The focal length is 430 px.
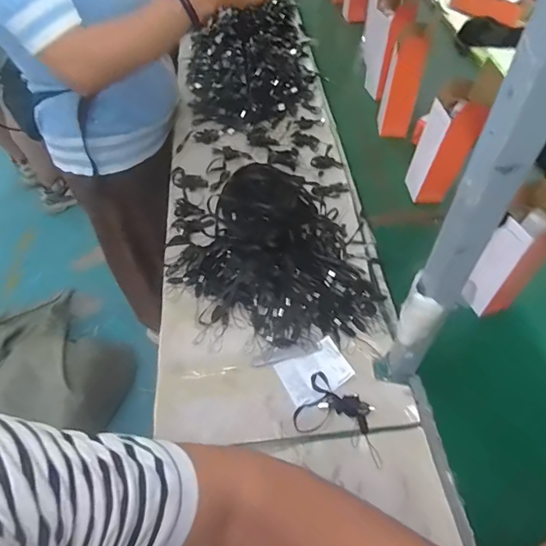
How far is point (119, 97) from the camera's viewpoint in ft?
2.460

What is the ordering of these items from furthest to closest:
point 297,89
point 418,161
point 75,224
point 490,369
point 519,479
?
1. point 75,224
2. point 297,89
3. point 418,161
4. point 490,369
5. point 519,479

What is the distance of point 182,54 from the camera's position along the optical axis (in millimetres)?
1112

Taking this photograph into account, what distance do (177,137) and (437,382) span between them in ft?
2.258

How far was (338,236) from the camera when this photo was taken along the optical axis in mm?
711

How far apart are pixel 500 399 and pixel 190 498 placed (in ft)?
1.628

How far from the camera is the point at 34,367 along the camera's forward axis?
1136 mm

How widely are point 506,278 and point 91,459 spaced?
0.531 m

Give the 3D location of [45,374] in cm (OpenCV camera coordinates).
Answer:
(-59.1, 26.3, 112.2)

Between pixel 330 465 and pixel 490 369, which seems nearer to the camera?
pixel 330 465

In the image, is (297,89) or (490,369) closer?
(490,369)

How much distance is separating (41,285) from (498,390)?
1.617 metres

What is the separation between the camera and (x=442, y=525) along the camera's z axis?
0.454 meters

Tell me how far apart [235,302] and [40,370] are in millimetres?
764

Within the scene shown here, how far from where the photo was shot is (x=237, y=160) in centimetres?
84.5

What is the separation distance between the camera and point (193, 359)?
59.9cm

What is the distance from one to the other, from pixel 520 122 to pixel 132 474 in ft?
1.115

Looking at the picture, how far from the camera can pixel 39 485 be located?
0.227 m

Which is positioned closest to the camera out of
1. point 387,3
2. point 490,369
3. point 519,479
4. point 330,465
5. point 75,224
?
point 330,465

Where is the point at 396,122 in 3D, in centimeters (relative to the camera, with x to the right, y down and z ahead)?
(25.5, -31.0, 87.6)

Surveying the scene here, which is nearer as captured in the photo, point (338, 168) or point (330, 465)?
point (330, 465)

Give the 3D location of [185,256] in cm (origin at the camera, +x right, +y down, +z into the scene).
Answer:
(-14.1, -2.7, 69.1)

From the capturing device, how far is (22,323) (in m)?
1.425
